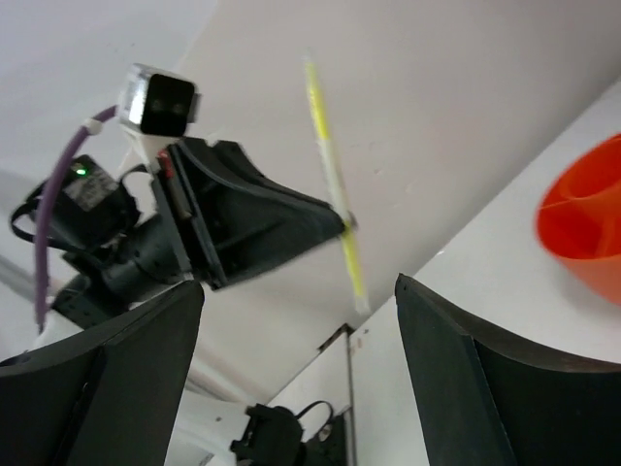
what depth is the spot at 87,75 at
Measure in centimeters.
66.6 cm.

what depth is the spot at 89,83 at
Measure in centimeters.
67.0 cm.

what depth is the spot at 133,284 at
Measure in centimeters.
29.8 cm.

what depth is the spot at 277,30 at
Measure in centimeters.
60.9 cm.

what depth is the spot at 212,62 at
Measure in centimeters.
63.6 cm.

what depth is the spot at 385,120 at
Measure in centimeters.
64.5 cm.

